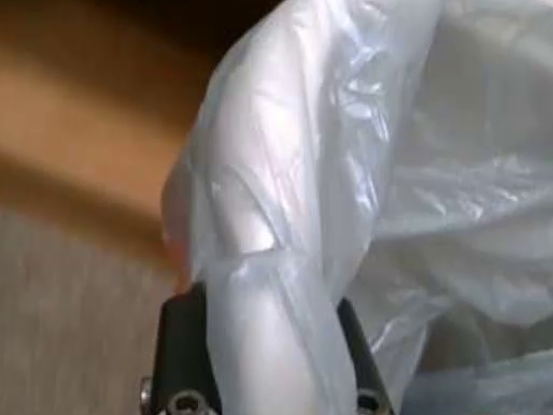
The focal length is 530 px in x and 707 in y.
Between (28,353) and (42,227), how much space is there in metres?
0.090

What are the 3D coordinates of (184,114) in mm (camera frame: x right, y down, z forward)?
(-88, -66, 501)

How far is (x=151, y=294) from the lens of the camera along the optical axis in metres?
0.463

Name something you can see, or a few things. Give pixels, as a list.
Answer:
- garbage bag (435,170)

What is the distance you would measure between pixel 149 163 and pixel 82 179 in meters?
0.060

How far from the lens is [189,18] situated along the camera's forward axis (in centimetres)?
58.0

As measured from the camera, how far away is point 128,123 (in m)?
0.463

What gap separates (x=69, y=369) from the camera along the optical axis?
39.6cm

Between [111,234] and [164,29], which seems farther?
[164,29]

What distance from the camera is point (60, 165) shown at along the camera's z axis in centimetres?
40.9

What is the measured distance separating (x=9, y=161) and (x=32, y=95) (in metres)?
0.057

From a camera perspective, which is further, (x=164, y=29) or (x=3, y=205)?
(x=164, y=29)

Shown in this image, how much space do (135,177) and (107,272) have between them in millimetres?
72

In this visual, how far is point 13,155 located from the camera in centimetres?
39.4

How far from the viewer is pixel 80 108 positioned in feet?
1.469

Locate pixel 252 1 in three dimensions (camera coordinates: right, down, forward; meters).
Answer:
(-0.031, -0.181, 0.643)

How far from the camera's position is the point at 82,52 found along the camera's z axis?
483 mm
